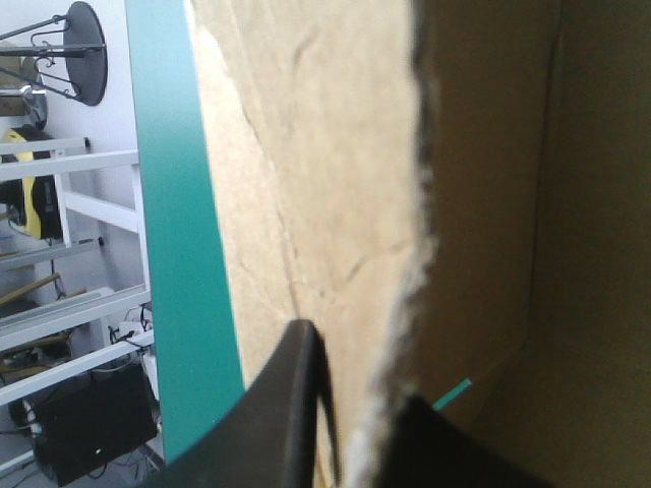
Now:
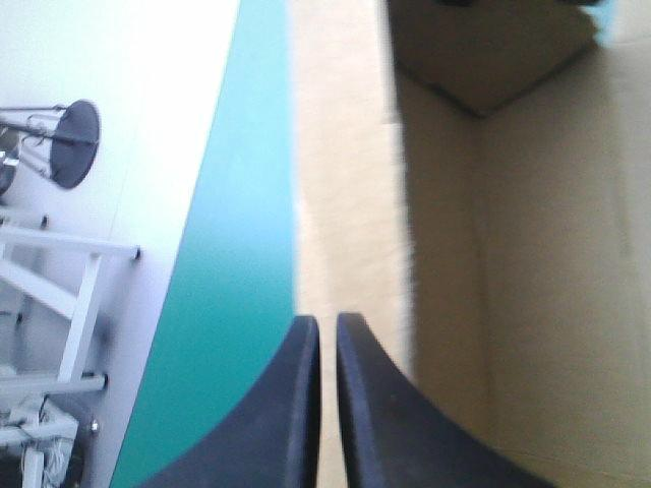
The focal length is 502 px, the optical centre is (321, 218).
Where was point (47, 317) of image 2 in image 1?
[121, 236]
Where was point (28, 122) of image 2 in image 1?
[33, 43]
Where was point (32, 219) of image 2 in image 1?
[75, 144]
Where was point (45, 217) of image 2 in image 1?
[86, 139]
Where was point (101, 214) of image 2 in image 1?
[126, 121]
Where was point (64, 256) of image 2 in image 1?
[112, 172]
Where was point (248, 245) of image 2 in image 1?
[186, 117]
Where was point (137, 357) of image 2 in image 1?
hidden
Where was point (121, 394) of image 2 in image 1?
hidden
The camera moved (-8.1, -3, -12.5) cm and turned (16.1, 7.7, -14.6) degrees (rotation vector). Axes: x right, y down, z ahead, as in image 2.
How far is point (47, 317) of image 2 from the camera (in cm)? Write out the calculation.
Match in image 1: (121, 236)
Lens distortion: small
With the camera's turn undone = (121, 236) rotated by (-16.1, -7.7, 14.6) degrees = (12, 320)
Shift in x = 12 - 47 = -35 px
Pixels from centre = 12 - 321 = -309 px
Depth = (focal length × move right - pixels from centre × move ahead) / shift = (502 × (-8.1) - (-309) × (-12.5)) / (-35) = (-4066.2 - 3862.5) / (-35) = -7928.7 / (-35) = 226.5 cm
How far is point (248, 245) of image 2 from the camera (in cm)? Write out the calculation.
Match in image 1: (186, 117)
Lens distortion: small
With the camera's turn undone = (186, 117) rotated by (-16.1, -7.7, 14.6) degrees = (128, 217)
Shift in x = 128 - 248 = -120 px
Pixels from centre = 128 - 321 = -193 px
Depth = (focal length × move right - pixels from centre × move ahead) / shift = (502 × (-8.1) - (-193) × (-12.5)) / (-120) = (-4066.2 - 2412.5) / (-120) = -6478.7 / (-120) = 54.0 cm
